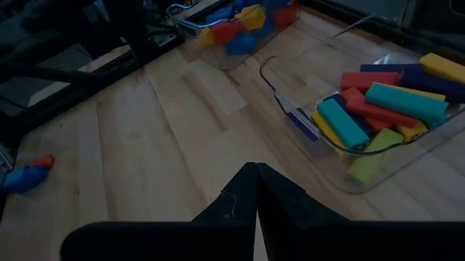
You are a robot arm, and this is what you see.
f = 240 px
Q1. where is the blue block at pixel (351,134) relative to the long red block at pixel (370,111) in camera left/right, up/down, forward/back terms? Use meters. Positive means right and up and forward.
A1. [-0.031, -0.028, -0.014]

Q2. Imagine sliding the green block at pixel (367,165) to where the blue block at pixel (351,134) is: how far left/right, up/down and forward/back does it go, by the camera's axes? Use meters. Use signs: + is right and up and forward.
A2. [-0.012, 0.034, 0.012]

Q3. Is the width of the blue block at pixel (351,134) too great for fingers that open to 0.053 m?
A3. no

